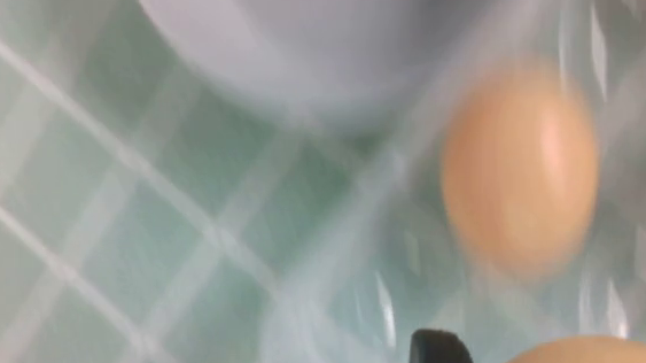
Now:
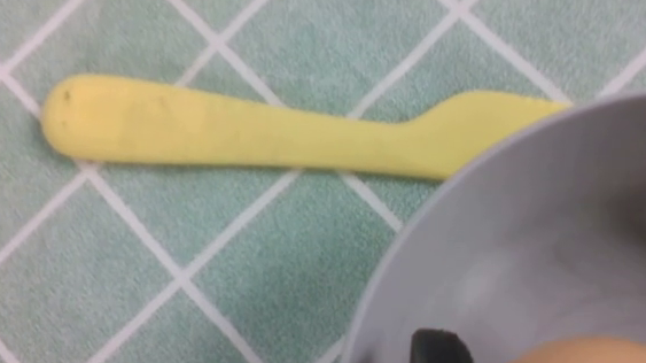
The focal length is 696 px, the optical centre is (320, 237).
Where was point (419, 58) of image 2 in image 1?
out of view
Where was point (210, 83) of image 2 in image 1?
out of view
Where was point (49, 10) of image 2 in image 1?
out of view
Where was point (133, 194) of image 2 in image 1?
out of view
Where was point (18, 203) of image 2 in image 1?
out of view
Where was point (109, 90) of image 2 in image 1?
out of view
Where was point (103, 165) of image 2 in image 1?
out of view
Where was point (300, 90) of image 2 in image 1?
out of view
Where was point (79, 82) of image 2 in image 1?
out of view
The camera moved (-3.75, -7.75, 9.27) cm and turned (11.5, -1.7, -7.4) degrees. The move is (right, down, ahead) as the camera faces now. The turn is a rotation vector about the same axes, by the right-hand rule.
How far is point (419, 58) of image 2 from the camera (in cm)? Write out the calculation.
In image 1: out of view, so can't triangulate
Depth by eye ≈ 20.2 cm
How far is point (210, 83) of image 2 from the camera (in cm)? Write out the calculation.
In image 1: out of view, so can't triangulate
Depth by eye ≈ 21.5 cm
